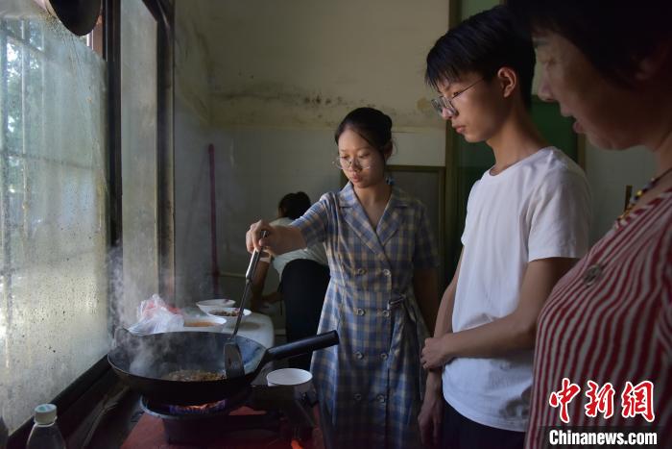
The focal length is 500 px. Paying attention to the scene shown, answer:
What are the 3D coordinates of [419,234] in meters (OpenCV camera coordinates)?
(0.33, 0.04, 2.02)

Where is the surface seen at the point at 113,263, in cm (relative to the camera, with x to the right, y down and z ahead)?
(-81, 14, 183)

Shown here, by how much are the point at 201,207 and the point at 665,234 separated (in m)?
3.59

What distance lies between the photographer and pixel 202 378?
4.29ft

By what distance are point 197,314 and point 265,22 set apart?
2736 millimetres

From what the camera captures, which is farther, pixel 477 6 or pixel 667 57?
pixel 477 6

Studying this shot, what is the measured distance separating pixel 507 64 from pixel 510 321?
0.57 meters

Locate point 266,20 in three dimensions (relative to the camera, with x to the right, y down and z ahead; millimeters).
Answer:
(-592, -1731, 4270)

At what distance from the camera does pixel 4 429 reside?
841mm

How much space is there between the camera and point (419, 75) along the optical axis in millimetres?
4355

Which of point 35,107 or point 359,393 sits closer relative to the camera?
point 35,107

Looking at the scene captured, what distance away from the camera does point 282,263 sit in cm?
350

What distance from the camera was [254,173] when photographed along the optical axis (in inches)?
168

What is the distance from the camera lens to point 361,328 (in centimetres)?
183

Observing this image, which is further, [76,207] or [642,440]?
[76,207]

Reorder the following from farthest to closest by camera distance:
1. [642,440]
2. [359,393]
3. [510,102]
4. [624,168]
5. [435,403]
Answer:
[624,168] → [359,393] → [435,403] → [510,102] → [642,440]

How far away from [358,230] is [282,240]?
373 mm

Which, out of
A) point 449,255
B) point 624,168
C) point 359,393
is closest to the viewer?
point 359,393

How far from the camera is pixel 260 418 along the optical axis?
48.3 inches

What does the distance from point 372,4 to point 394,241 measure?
3.14 m

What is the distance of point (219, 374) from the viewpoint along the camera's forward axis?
143 centimetres

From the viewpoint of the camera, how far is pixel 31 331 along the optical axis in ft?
4.09

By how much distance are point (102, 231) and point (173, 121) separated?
53.2 inches
